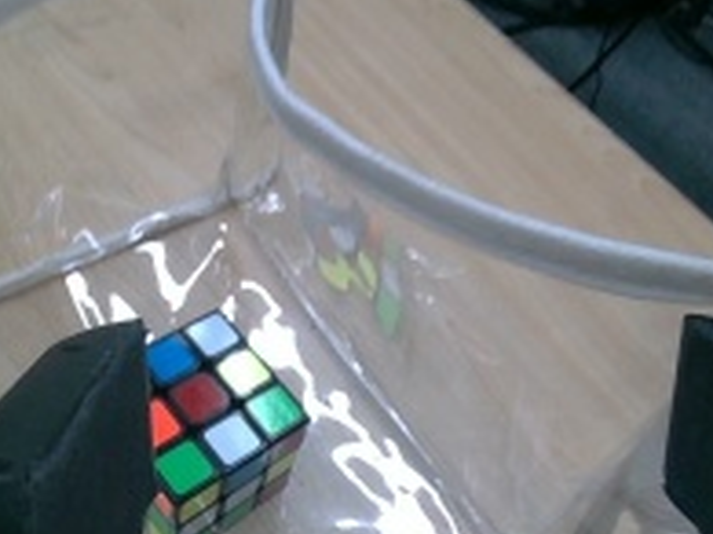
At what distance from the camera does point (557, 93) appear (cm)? 50.2 cm, roughly.
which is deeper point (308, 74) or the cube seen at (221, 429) It's point (308, 74).
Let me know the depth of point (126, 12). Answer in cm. Roughly 47.6 cm.
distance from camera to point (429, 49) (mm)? About 504 mm from the camera.
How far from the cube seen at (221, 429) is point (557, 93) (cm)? Somewhere around 33.7 cm.
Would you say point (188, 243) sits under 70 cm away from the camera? Yes
